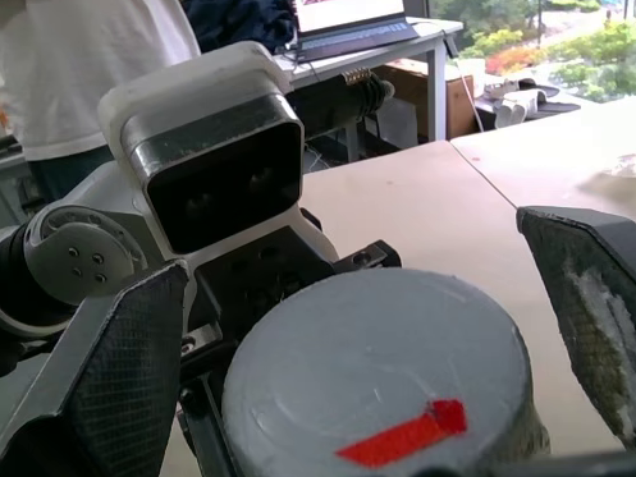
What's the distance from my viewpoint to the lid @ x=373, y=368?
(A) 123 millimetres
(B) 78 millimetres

(B) 78 millimetres

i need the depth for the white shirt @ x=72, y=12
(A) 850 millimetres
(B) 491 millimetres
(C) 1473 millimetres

(A) 850 millimetres

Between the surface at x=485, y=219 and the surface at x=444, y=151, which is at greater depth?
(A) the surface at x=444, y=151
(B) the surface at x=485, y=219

(A) the surface at x=444, y=151

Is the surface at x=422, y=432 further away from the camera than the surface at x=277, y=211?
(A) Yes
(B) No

(B) No

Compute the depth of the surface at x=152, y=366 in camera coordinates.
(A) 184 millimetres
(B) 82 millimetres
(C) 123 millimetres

(B) 82 millimetres

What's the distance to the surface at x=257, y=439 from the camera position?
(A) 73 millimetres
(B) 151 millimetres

(A) 73 millimetres

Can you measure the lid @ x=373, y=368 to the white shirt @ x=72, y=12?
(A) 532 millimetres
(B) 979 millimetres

(B) 979 millimetres

